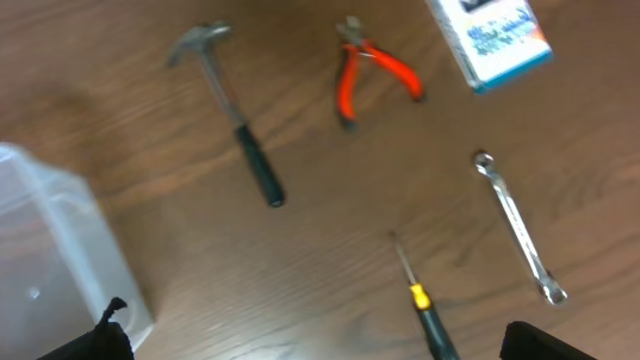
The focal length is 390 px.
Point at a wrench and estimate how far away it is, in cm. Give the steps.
Position in the image: (520, 227)
Edge pixels: (476, 151), (560, 304)
Apparent size = √((560 - 476)² + (304 - 151)²) = 175 px
Real size ≈ 17.1 cm
Distance from the camera = focal length × real size / apparent size = 390 × 17.1 / 175 = 38.1 cm
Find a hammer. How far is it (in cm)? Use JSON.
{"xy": [232, 113], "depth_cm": 36.8}
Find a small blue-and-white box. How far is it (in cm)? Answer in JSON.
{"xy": [489, 29], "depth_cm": 36.3}
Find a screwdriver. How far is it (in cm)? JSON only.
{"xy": [429, 316], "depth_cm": 36.5}
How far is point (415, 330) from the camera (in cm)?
37.6
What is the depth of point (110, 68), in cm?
36.2
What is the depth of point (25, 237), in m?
0.354
